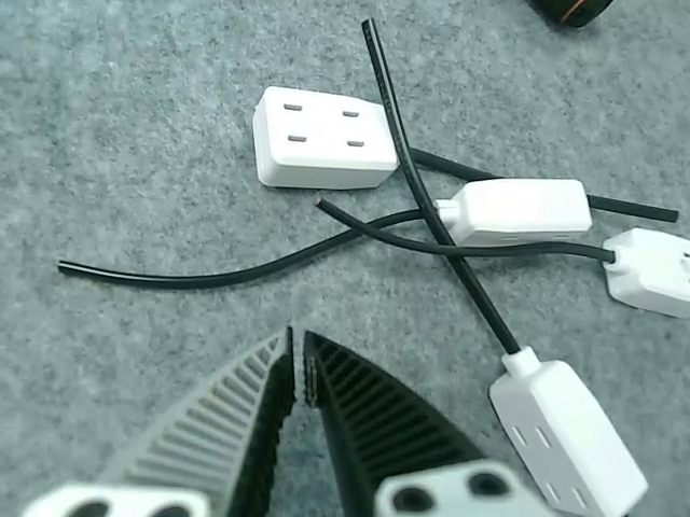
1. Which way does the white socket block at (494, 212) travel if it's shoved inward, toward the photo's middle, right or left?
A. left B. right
A
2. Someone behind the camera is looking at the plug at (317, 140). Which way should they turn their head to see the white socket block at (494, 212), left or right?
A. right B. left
A
